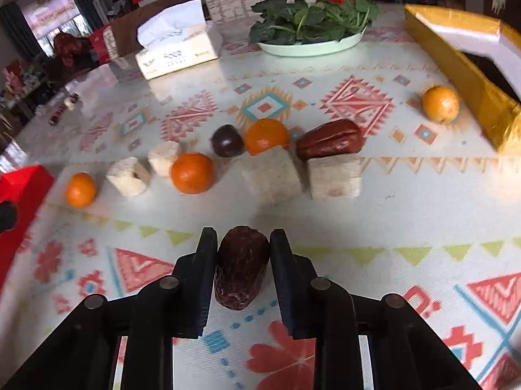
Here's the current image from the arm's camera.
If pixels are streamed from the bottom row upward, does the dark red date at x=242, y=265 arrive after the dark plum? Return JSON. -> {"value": "no"}
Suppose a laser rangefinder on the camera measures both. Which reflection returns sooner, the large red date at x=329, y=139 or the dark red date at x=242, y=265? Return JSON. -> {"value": "the dark red date"}
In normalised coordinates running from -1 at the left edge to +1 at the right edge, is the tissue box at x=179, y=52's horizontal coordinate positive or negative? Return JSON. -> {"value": "negative"}
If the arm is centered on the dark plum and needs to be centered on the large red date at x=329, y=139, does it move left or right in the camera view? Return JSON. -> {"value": "right"}
